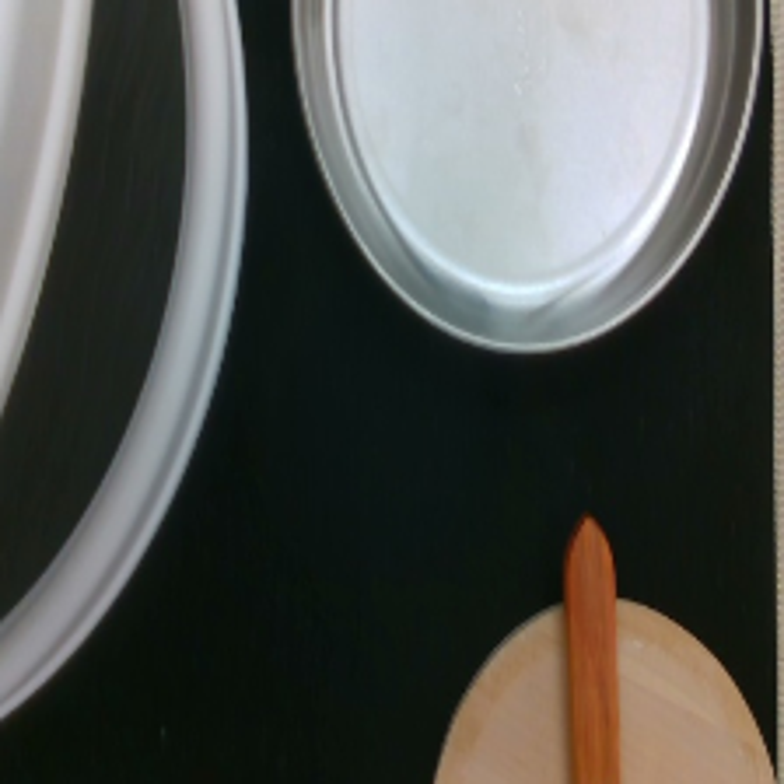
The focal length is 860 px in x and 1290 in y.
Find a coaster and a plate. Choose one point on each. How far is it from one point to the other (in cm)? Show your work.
Coaster: at (684, 712), depth ~ 31.3 cm
Plate: at (526, 159), depth ~ 31.7 cm
Offset across the image ~ 14.5 cm
Depth offset = 31.7 - 31.3 = 0.4 cm
Total distance = sqrt(offset across the image**2 + depth offset**2) = sqrt(14.5**2 + 0.4**2) = 14.5 cm
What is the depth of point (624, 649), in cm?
31.3
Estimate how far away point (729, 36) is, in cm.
31.7
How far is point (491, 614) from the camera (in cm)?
31.4
